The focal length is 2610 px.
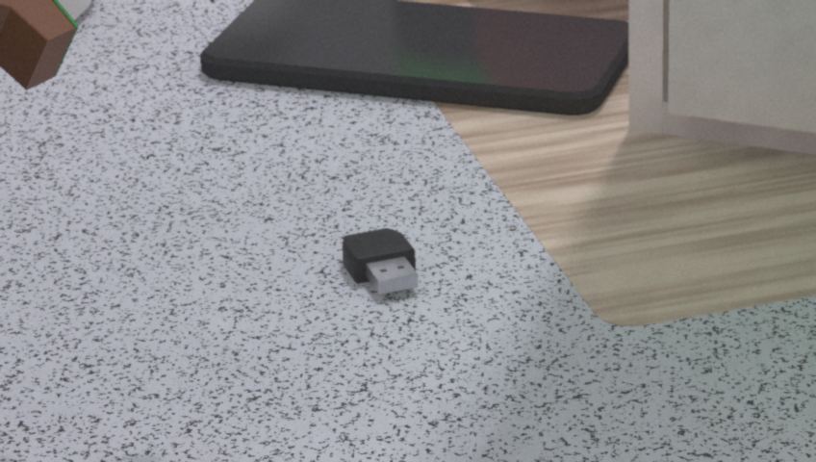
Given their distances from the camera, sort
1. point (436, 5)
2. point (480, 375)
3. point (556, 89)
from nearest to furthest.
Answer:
point (480, 375) < point (556, 89) < point (436, 5)

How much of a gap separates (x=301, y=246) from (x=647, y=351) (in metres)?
0.120

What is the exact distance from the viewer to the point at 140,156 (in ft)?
2.765

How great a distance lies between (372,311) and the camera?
742 mm

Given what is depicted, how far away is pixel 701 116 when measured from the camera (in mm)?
822

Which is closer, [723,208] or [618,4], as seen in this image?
[723,208]

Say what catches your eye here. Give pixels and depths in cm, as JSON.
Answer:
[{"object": "plug", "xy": [380, 260], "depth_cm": 75.6}]

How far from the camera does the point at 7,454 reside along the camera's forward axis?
679mm

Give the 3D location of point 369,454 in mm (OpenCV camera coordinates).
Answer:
(-10, 58, 673)

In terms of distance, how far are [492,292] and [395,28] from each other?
18.5cm

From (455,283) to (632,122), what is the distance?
119 mm

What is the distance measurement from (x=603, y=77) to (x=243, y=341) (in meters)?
0.194

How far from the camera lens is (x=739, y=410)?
0.686 meters

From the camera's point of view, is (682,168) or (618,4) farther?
(618,4)

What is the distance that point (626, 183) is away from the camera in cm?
81.1

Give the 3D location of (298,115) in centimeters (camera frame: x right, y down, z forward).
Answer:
(-3.6, -3.9, 86.8)

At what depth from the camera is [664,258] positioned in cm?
76.5

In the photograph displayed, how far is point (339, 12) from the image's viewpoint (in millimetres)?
926
